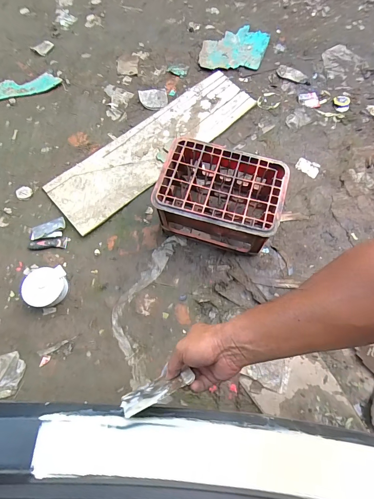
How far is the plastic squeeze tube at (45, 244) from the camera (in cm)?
106.8
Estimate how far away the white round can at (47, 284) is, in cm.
98.3
